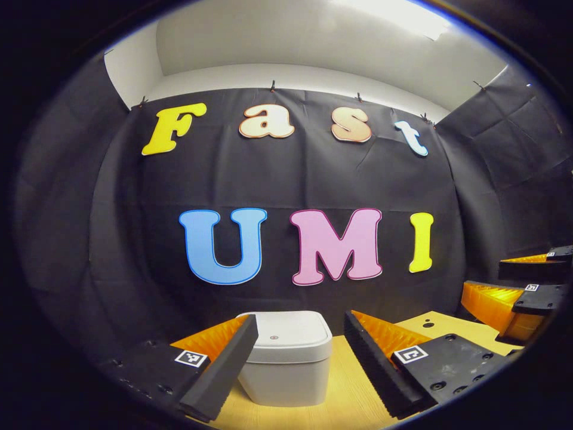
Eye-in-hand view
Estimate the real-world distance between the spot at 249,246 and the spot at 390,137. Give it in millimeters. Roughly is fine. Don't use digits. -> Eight hundred thirty-nine millimetres
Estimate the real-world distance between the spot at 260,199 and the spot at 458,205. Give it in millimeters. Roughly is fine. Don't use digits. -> Nine hundred ninety-six millimetres
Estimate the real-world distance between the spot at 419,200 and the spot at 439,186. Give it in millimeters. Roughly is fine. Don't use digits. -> One hundred eighty millimetres
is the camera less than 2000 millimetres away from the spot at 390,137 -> Yes
